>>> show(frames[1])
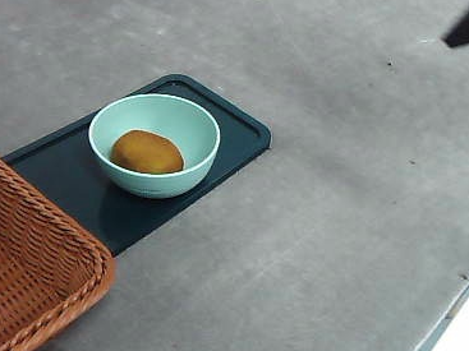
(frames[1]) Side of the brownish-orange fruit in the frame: left.
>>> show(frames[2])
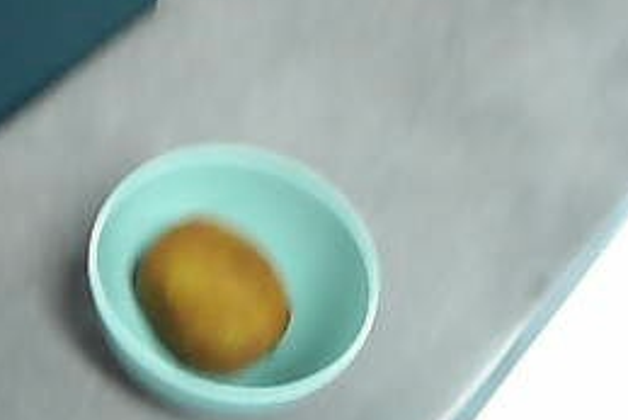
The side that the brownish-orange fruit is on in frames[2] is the left.
